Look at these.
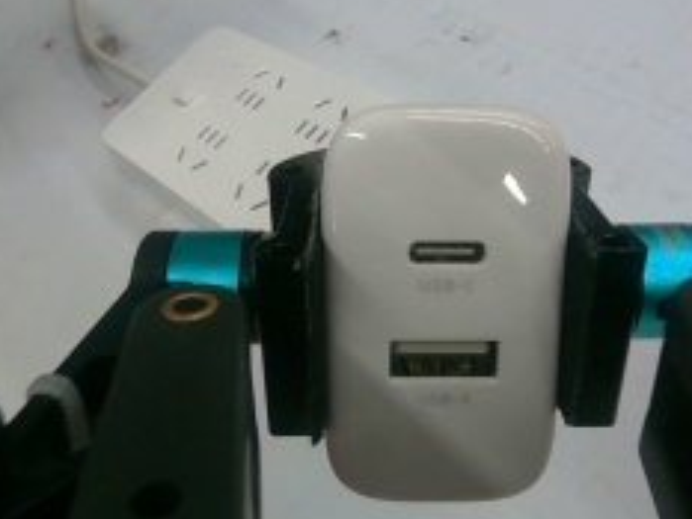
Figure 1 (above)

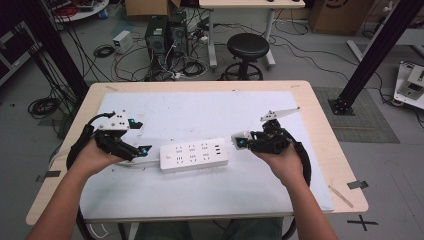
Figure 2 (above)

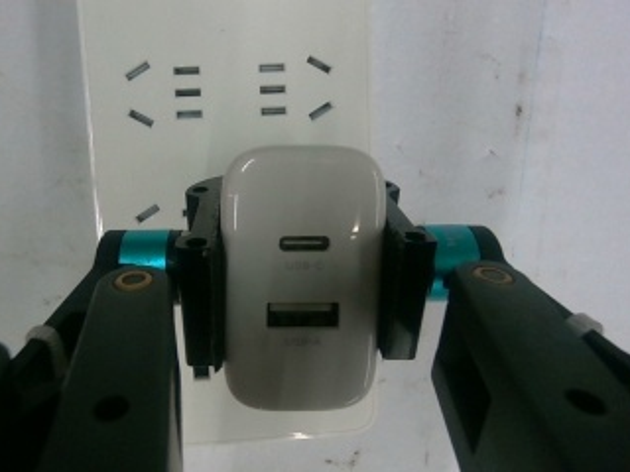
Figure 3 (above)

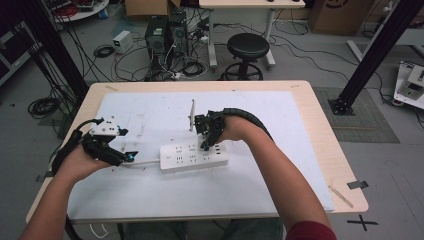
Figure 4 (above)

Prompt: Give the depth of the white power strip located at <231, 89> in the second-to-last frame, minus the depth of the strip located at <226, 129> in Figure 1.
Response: -6.5 inches

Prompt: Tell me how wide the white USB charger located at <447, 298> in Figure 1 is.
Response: Around 1.3 inches

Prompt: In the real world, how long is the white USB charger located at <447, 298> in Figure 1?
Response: Around 2.3 inches

